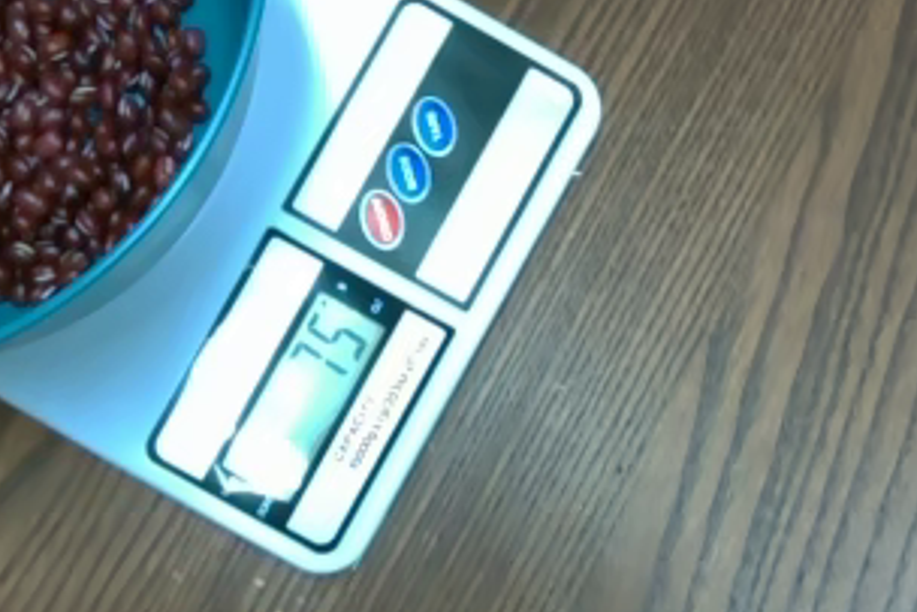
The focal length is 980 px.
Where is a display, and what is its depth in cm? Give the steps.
Pixel: (318, 369)
Opposite edges: (250, 492), (353, 308)
Apparent size = √((353 − 250)² + (492 − 308)²) = 211 px
True size ≈ 5.5 cm
Distance from the camera = focal length × true size ÷ apparent size = 980 × 5.5 ÷ 211 = 25.5 cm
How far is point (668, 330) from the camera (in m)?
0.270
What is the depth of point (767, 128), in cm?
27.4
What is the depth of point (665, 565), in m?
0.264
